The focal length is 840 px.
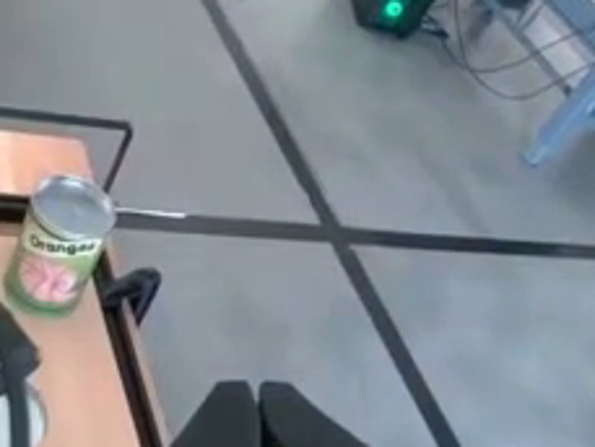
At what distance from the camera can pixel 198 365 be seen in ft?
6.389

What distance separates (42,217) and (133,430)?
18.0 cm

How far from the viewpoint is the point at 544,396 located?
2.480m

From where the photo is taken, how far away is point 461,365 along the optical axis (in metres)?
2.406

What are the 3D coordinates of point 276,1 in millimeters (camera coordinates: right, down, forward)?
(-105, -925, 3625)

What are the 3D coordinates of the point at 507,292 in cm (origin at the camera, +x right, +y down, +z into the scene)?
(65.1, 22.5, 280.0)

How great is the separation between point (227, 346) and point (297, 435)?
1.977 meters

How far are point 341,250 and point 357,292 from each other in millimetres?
169

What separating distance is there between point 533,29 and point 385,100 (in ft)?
2.977

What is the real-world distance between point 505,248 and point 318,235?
75.9 centimetres

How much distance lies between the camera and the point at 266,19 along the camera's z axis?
346.8 cm

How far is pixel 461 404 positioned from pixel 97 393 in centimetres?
177.3

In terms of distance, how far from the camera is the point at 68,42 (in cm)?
271.5

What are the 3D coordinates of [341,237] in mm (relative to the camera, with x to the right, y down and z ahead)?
(122, 47, 2609)

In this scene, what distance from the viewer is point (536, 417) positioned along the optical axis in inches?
94.36

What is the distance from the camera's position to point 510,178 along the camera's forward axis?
11.140 feet

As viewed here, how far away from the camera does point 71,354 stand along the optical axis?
0.659 meters

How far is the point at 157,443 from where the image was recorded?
664 millimetres
